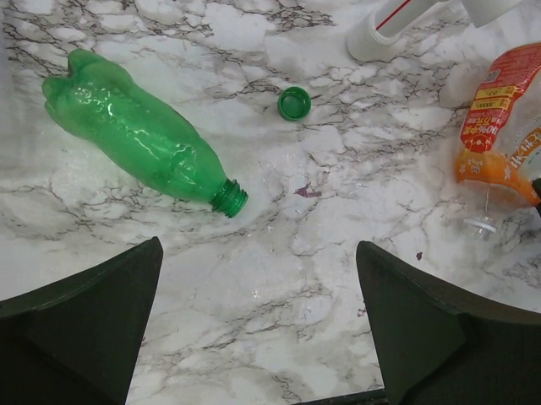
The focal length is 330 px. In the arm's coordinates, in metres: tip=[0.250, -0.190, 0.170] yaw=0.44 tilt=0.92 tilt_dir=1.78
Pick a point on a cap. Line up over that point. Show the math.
Cap: pixel (293, 101)
Going straight down, the gripper lands at: (215, 230)
Error right in the picture ≈ 0.071 m
Error up in the picture ≈ 0.120 m
Picture right, in the arm's axes = (cos(yaw), sin(yaw)) = (cos(0.44), sin(0.44)) = (0.905, 0.426)
Picture up, in the arm's axes = (-sin(yaw), cos(yaw)) = (-0.426, 0.905)
Move = error right · picture right + error up · picture up = 0.071 · (0.905, 0.426) + 0.120 · (-0.426, 0.905) = (0.013, 0.139) m
Goal = tip + move = (0.250, -0.190) + (0.013, 0.139) = (0.263, -0.051) m
Length of the move = √(0.013² + 0.139²) = 0.140 m
Already lined up (within 0.02 m)? 0.140 ≥ 0.02, so no
